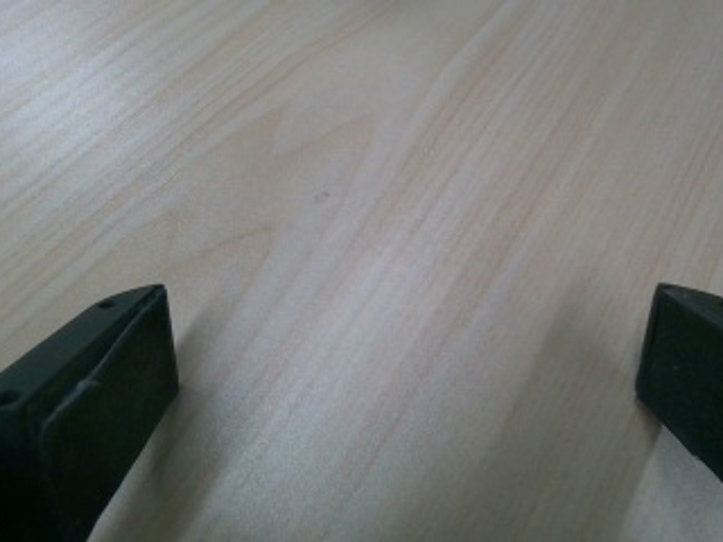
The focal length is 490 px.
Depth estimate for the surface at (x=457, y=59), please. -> 0.14 metres.
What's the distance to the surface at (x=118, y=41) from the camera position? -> Looks like 0.14 metres.
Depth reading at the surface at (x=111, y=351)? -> Roughly 0.07 metres.
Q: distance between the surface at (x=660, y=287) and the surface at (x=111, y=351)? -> I'd say 0.08 metres.
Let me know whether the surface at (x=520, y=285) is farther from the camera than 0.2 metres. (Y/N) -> N
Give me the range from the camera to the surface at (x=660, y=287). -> Roughly 0.08 metres from the viewpoint.
